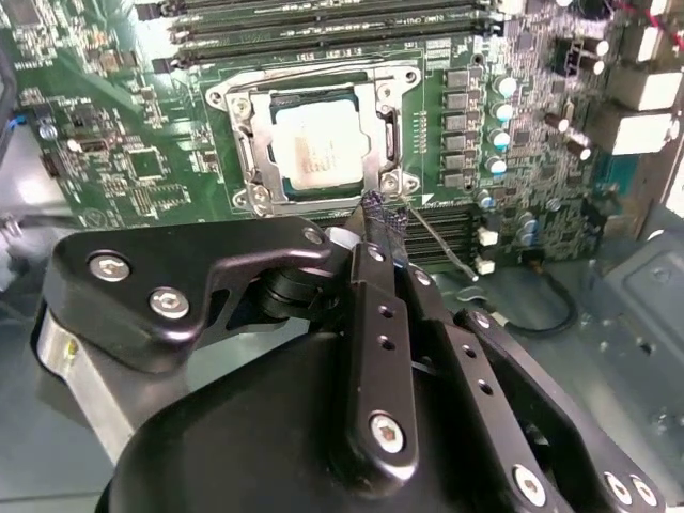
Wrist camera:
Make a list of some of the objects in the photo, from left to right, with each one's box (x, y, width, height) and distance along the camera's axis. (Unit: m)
green motherboard: [0, 0, 623, 264]; 0.209 m
metal CPU socket bracket: [205, 60, 217, 157]; 0.199 m
black cable: [504, 262, 75, 77]; 0.217 m

